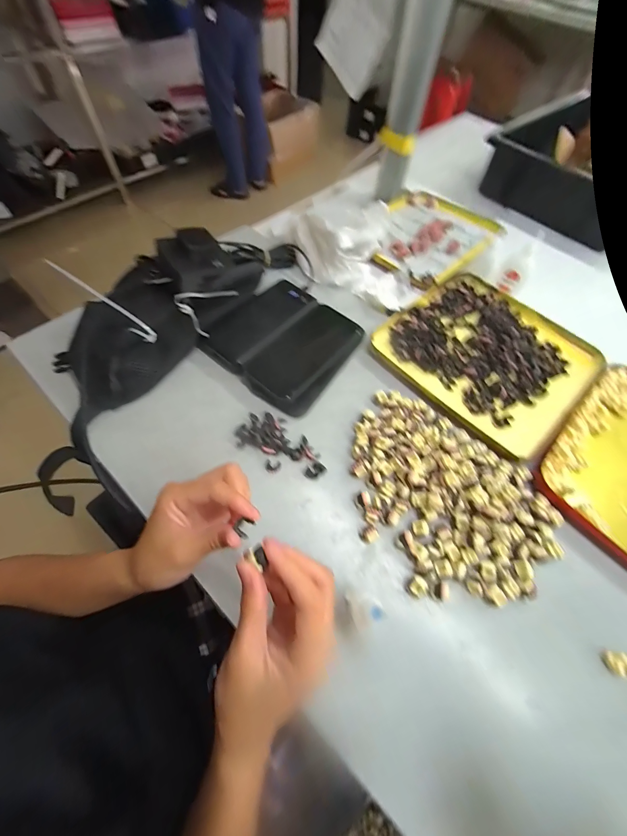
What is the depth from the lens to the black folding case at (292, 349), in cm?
40.6
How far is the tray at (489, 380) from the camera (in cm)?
42.4
